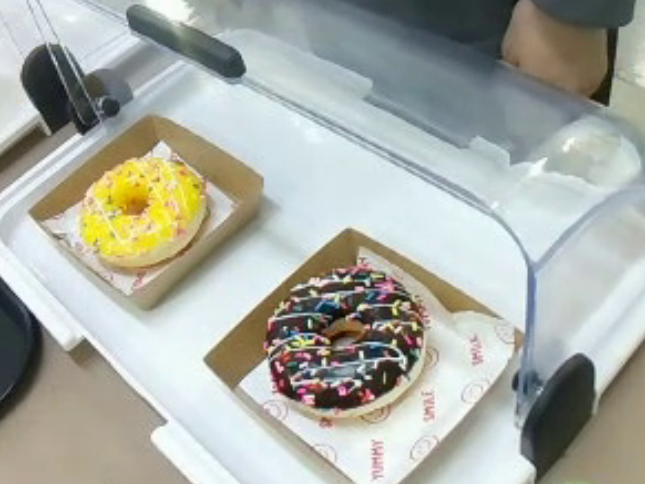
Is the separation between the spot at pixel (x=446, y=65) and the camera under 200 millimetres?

Nope.

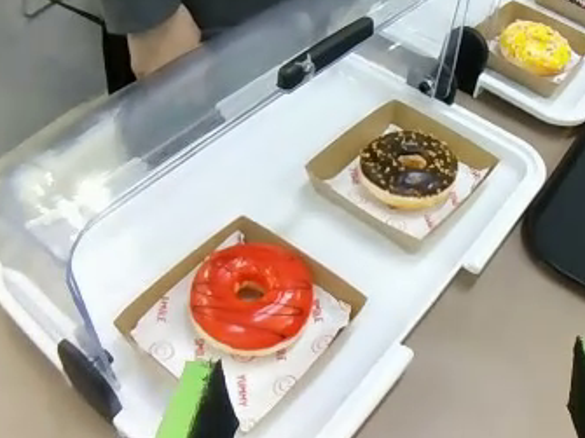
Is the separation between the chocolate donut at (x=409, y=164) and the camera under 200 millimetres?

Nope.

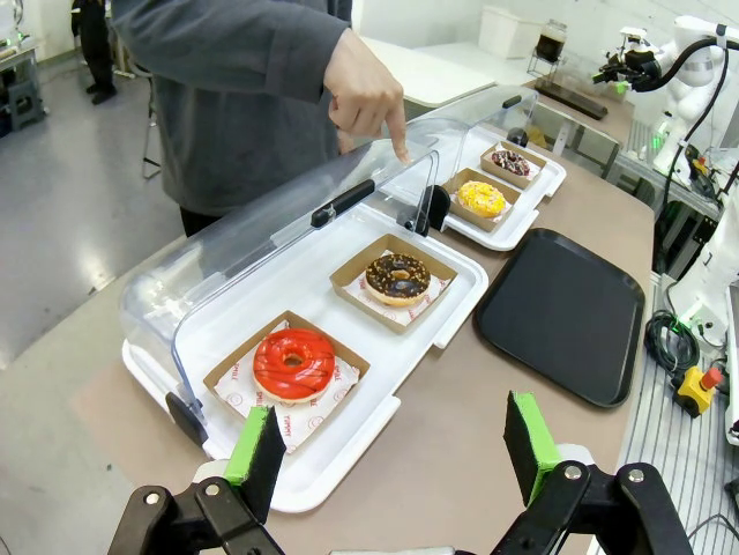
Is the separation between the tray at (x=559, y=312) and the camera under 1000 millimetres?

Yep.

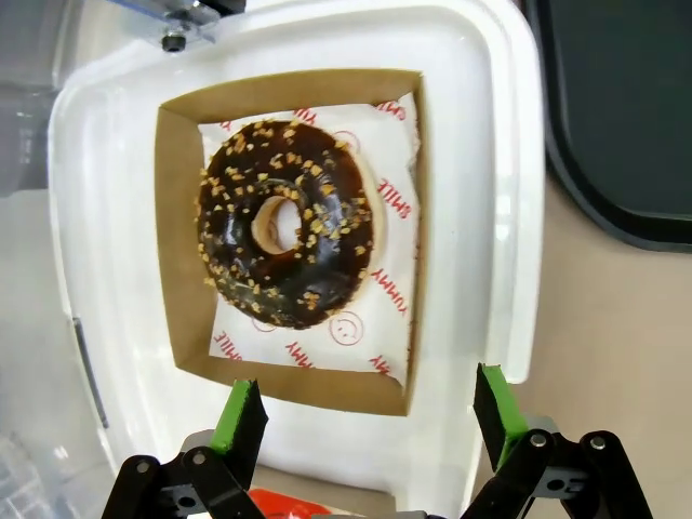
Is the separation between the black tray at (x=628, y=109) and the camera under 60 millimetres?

Nope.

